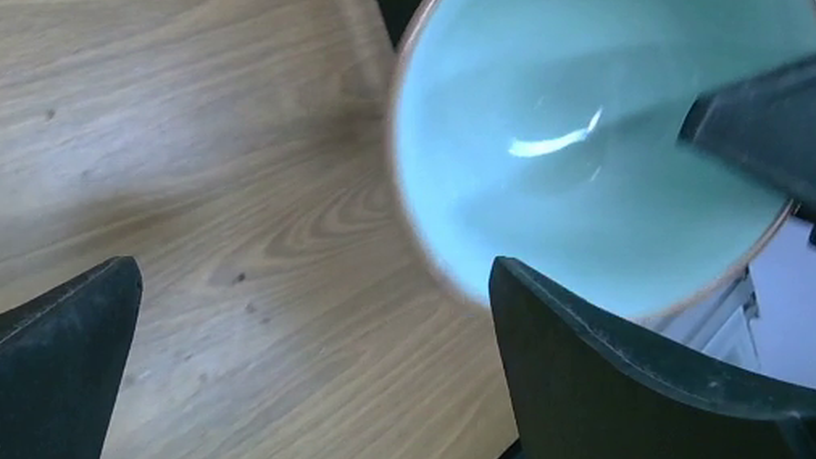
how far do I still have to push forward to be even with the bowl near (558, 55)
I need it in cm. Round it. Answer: 7 cm.
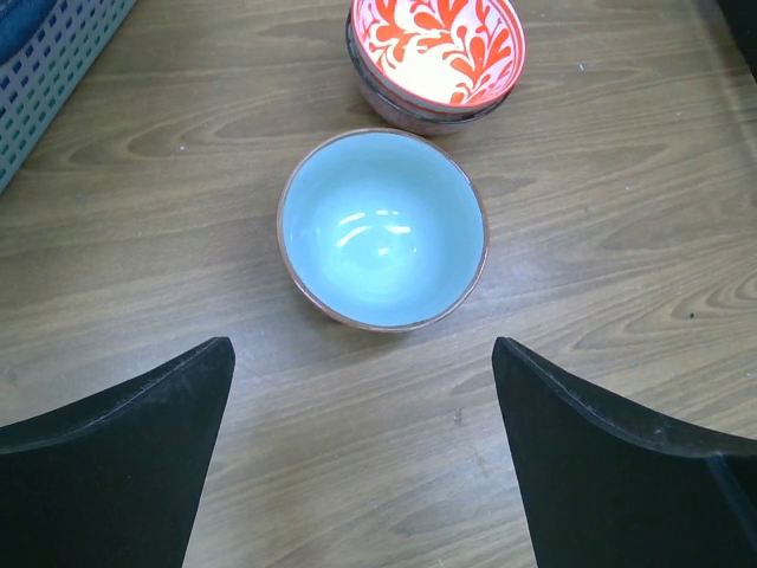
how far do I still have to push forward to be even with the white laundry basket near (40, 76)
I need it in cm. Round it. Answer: 17 cm.
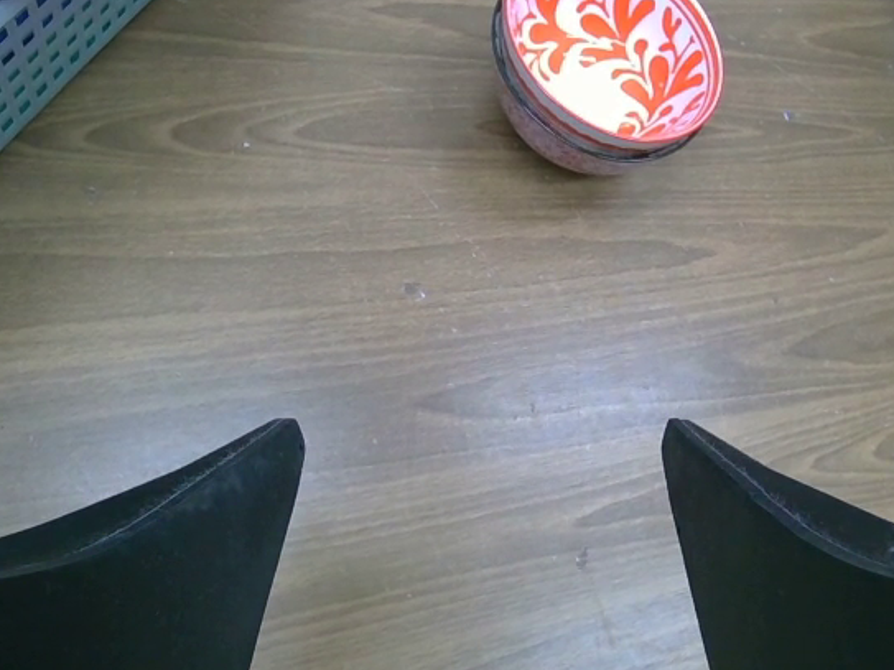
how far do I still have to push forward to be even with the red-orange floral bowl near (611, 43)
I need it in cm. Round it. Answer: 27 cm.
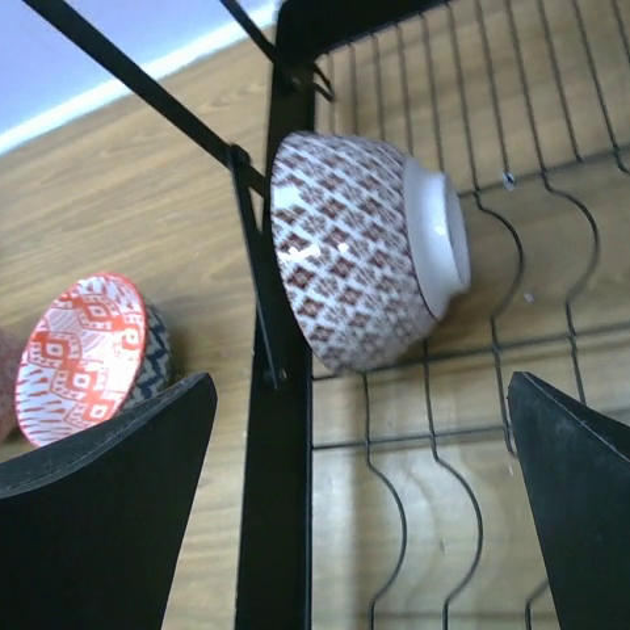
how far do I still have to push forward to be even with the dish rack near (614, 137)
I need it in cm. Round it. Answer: 17 cm.
